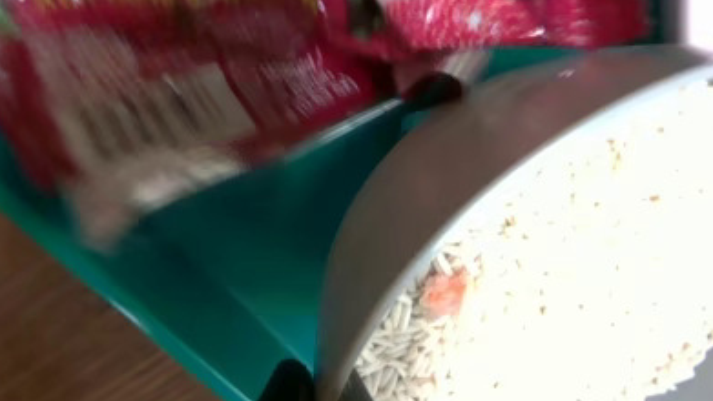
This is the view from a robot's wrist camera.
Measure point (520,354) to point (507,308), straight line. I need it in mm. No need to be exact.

13 mm

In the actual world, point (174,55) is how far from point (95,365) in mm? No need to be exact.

93 mm

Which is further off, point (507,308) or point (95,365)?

point (95,365)

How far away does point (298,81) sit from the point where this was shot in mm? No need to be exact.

113 mm

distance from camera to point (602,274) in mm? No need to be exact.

133 mm

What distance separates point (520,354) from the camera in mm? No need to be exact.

136 mm

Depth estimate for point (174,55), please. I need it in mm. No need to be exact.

106 mm

